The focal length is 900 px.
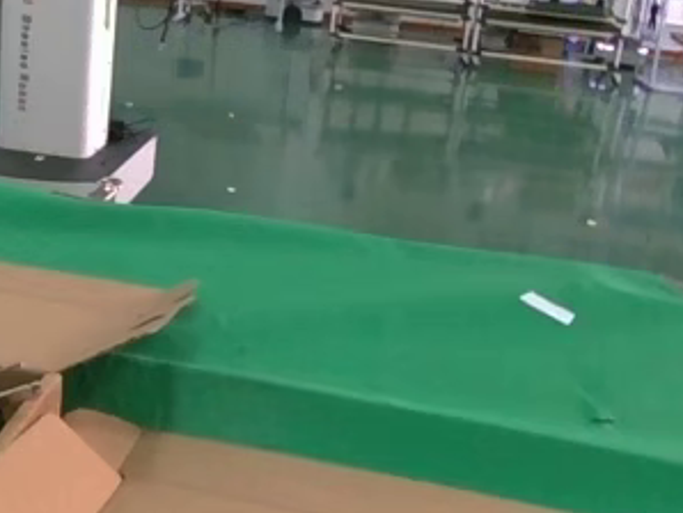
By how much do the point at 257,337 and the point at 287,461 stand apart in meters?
0.123

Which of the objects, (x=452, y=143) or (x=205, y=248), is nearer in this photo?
(x=205, y=248)

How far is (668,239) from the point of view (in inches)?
135.20

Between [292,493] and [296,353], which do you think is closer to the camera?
[292,493]

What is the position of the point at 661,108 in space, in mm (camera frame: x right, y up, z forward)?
(1830, 865, 5429)

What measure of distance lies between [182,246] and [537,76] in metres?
5.446

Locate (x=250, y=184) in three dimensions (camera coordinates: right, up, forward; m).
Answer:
(-0.347, 0.275, 3.404)

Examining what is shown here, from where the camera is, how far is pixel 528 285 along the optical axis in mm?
741

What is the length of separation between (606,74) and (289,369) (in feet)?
19.452

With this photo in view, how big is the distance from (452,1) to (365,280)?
5.574 meters

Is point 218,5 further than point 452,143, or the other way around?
point 218,5

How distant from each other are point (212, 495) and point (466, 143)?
395.0cm

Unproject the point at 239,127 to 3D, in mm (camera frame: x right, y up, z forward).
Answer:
(-469, 593, 4075)

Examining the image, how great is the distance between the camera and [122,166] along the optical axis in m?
2.572

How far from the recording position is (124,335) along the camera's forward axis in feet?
1.613

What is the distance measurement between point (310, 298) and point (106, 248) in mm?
178

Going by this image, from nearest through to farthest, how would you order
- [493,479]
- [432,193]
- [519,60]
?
[493,479] → [432,193] → [519,60]

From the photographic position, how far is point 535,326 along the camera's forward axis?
26.43 inches

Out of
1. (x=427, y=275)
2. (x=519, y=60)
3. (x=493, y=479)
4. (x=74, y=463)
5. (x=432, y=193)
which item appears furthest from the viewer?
(x=519, y=60)

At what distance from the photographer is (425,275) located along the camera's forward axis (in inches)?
28.65

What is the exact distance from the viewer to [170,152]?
3650 mm

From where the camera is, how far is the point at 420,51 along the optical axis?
610.0 cm

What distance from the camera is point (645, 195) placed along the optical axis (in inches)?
152.64
